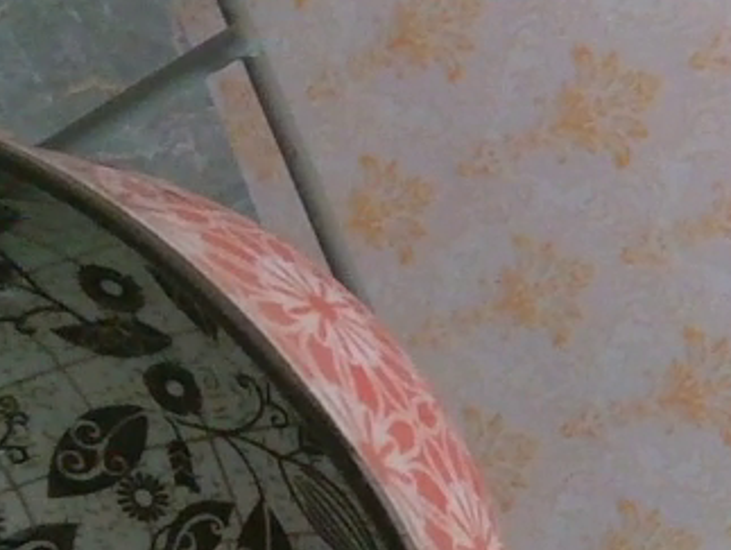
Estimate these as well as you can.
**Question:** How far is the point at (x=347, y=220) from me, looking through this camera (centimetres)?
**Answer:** ~48.3 centimetres

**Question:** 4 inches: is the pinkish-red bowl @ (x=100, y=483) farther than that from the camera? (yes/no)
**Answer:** yes

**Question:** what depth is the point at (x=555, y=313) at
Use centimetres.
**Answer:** ~43.2 centimetres

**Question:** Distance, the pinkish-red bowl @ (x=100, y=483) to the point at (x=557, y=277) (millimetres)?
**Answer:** ~324 millimetres

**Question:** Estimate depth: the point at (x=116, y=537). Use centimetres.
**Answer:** ~13.7 centimetres

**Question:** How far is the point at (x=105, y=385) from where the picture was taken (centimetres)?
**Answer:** ~13.0 centimetres

